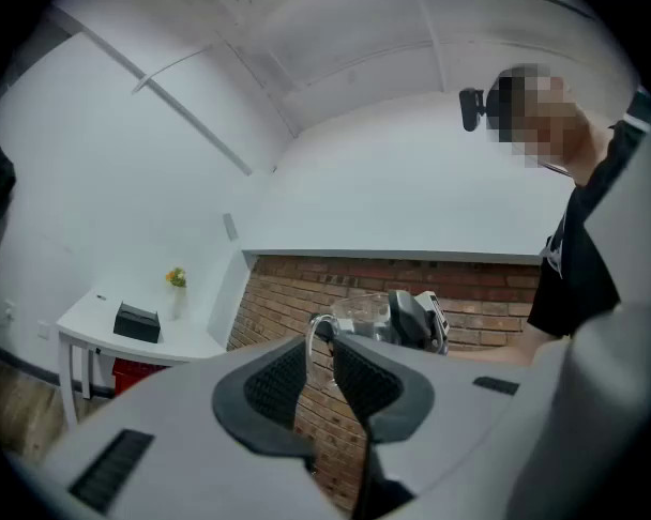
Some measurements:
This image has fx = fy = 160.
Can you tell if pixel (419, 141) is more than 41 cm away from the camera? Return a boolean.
true
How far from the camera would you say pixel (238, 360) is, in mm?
Approximately 69 mm.
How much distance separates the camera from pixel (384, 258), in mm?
693 mm, roughly.
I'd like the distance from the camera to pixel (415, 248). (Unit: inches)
Roughly 22.5 in from the viewpoint.
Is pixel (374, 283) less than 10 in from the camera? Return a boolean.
false
